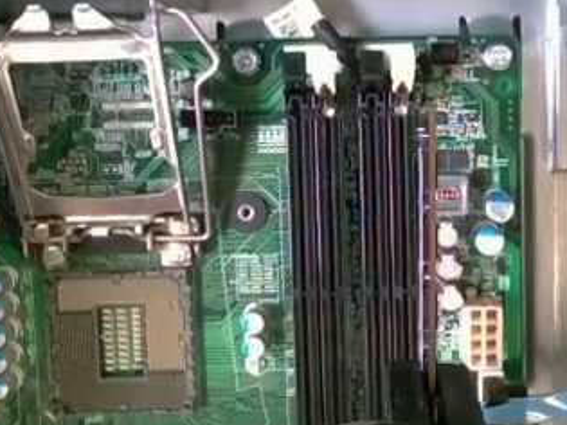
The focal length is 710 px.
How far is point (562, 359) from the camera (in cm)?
22.8
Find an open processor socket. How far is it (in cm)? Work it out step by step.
Pixel: (125, 335)
Opposite edges: (52, 344), (189, 342)
Apparent size = √((189 − 52)² + (344 − 342)²) = 137 px
Real size ≈ 4.0 cm
Distance = focal length × real size ÷ apparent size = 710 × 4.0 ÷ 137 = 20.7 cm
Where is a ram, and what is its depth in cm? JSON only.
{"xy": [429, 247], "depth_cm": 20.1}
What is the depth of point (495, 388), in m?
0.198
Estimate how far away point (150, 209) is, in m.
0.201
